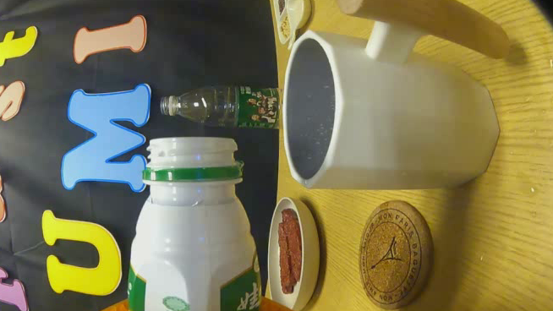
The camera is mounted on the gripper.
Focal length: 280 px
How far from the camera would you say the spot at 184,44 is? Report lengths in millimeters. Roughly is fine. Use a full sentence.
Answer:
The range from the camera to the spot at 184,44 is 760 millimetres.
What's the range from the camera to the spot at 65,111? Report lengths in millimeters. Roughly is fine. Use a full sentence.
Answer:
The distance between the camera and the spot at 65,111 comes out to 690 millimetres.
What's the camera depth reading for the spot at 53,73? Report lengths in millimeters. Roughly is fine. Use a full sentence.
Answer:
In this image, the depth of the spot at 53,73 is roughly 689 millimetres.
